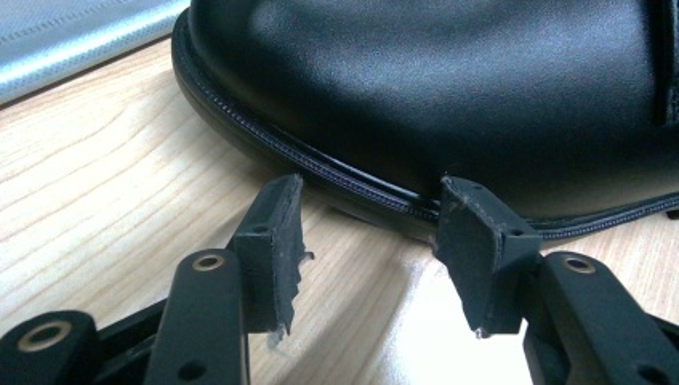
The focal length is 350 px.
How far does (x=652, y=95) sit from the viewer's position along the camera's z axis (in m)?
0.094

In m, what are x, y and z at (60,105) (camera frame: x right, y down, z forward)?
(-0.099, -0.031, 0.122)

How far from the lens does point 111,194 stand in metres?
0.110

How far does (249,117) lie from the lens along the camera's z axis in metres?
0.094

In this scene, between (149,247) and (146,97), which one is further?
(146,97)

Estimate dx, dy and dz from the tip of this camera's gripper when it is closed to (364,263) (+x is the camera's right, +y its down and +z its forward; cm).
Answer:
(-0.1, 1.6, 0.3)

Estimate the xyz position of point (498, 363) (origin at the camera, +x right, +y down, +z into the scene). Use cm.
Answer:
(5.1, 5.4, 11.0)

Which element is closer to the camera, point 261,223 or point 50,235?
point 261,223

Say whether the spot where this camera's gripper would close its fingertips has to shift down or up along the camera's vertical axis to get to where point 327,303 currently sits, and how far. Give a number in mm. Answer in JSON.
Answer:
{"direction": "down", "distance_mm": 27}

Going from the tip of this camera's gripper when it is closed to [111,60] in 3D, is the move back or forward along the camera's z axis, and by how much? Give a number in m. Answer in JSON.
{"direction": "forward", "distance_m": 0.022}

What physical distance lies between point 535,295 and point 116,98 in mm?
146

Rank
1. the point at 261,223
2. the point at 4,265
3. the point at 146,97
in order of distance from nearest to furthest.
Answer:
the point at 261,223
the point at 4,265
the point at 146,97

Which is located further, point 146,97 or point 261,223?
point 146,97

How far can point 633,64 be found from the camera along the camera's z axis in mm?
93

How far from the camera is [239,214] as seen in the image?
0.381 ft

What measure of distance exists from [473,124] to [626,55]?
0.148ft

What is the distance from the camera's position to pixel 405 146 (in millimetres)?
93

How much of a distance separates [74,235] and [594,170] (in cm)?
16.4

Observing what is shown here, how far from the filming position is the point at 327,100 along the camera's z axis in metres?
0.089

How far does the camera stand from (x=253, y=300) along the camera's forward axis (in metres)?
0.072

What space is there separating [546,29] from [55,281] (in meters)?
0.150

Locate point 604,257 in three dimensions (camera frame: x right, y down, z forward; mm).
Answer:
(107, 26, 139)

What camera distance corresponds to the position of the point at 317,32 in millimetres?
90

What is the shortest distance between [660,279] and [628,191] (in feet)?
0.200

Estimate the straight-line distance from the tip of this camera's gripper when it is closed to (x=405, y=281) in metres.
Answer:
0.026

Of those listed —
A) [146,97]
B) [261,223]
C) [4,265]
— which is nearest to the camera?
[261,223]

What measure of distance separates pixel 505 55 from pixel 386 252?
0.070 m
